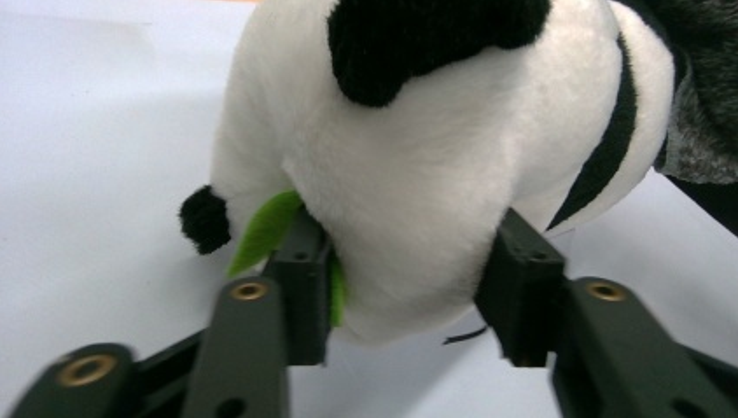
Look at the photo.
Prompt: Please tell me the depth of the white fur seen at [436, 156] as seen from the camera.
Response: 7.7 cm

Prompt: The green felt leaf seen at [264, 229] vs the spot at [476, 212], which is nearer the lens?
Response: the spot at [476, 212]

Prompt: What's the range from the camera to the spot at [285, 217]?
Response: 10.5 cm

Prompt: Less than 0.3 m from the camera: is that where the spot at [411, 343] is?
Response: yes

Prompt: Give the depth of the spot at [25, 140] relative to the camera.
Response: 16.0 cm

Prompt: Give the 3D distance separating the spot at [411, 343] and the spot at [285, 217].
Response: 10.2 cm

